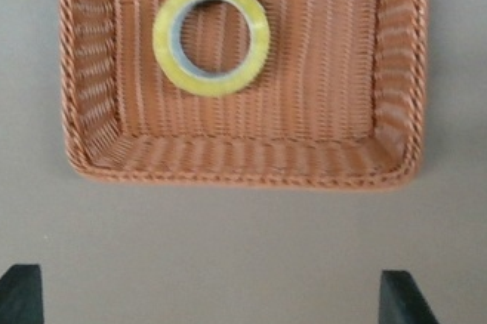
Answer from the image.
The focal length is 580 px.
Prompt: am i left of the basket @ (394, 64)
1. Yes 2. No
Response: 1

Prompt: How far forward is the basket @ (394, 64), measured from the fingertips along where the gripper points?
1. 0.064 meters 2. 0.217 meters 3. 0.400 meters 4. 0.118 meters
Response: 3

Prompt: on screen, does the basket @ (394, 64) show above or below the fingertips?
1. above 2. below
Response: 1

